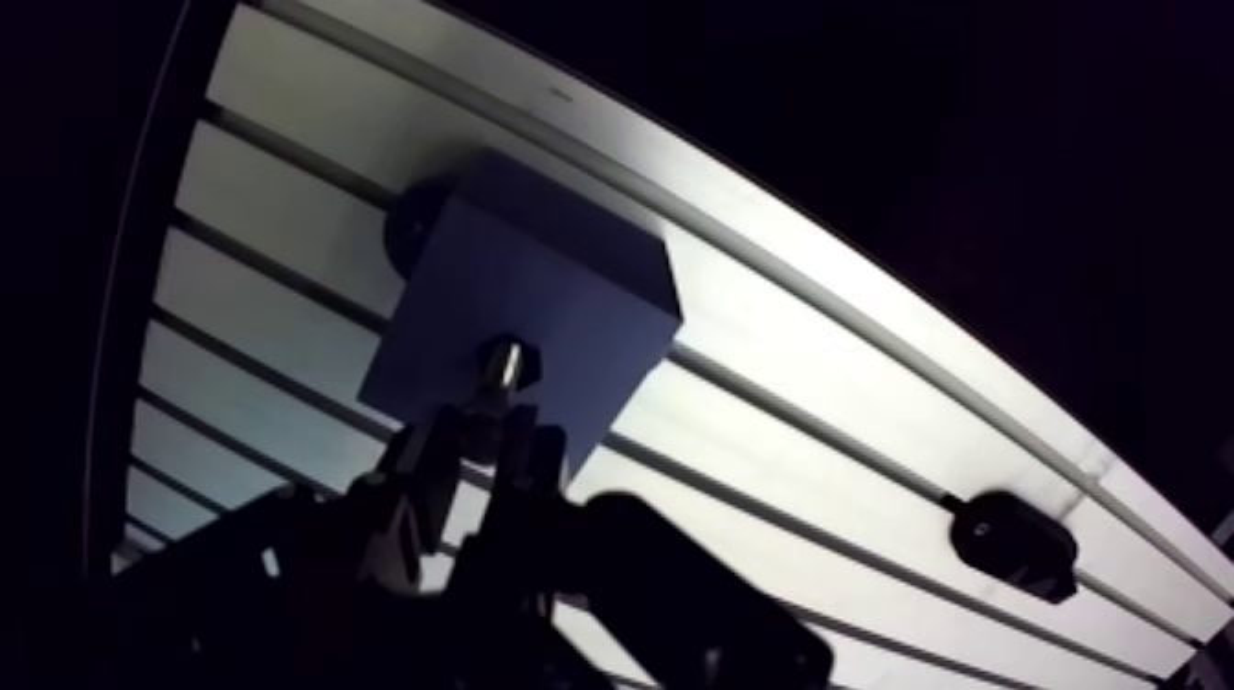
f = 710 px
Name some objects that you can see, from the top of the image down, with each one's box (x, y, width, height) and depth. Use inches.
- blue box: [360, 152, 321, 321]; 7.5 in
- black round object: [384, 178, 71, 101]; 9.7 in

